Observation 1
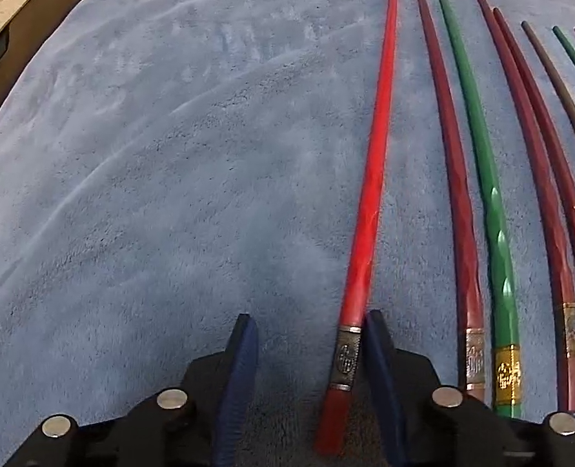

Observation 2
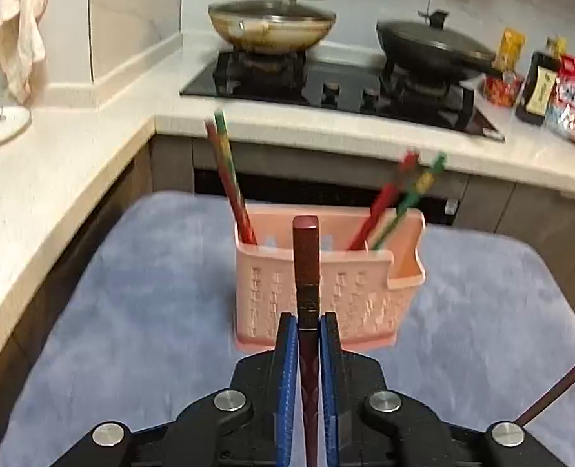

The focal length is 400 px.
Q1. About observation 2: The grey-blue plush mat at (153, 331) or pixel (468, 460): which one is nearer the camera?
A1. pixel (468, 460)

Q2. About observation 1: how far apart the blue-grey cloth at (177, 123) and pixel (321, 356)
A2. ~11.4 cm

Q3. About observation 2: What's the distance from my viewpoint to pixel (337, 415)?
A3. ~7.6 cm

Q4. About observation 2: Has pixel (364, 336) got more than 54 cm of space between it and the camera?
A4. no

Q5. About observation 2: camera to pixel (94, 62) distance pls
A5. ~69.6 cm

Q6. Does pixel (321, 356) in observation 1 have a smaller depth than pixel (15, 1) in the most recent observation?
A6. yes

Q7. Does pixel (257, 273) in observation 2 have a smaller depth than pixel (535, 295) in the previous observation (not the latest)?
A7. no

